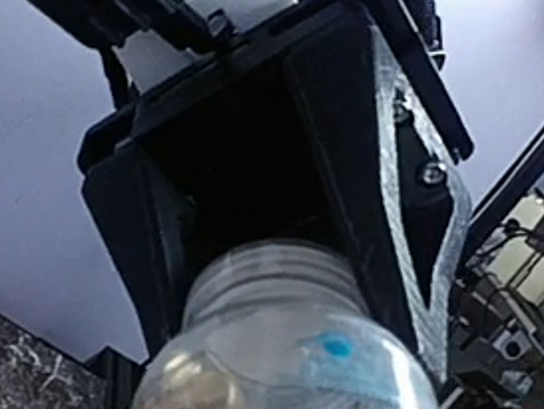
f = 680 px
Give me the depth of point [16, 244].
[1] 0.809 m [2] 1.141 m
[1]
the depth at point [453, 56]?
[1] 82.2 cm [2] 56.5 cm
[1]
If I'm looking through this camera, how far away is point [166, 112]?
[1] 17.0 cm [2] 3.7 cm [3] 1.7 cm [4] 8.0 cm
[1]
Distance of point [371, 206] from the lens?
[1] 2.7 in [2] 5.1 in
[2]
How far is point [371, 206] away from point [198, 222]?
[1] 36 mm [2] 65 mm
[2]
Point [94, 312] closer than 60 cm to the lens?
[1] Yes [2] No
[2]
